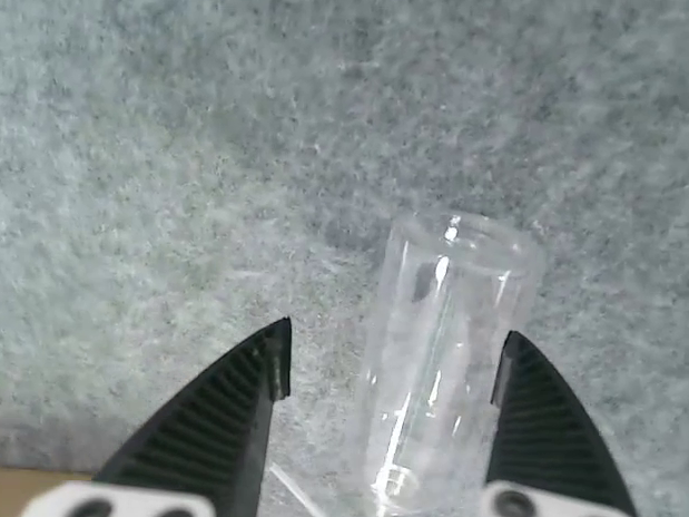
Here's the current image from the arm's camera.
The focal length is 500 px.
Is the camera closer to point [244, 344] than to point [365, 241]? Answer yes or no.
yes
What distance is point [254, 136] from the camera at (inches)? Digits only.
6.8
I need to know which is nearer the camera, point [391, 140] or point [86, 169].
point [391, 140]
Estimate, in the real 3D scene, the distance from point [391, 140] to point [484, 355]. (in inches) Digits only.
3.2
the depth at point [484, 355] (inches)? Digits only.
7.0
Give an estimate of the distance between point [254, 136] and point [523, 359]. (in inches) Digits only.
4.5
